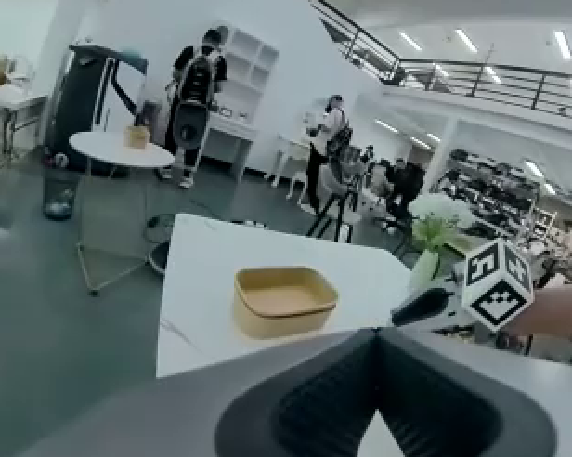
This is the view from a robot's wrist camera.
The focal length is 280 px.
**Estimate the depth separation of the spot at (324, 103) relative to the spot at (290, 335). Measure in feet. Roughly is fine.**
13 feet.

**How much distance separates the camera from the spot at (117, 145), in feet? Roughly is fine.**
4 feet.

**Distance of the spot at (558, 54) from the lens, in feet? Roughly is fine.**
10 feet.

**Is the spot at (216, 257) in excess of 5 feet from the lens? Yes or no?**
No.

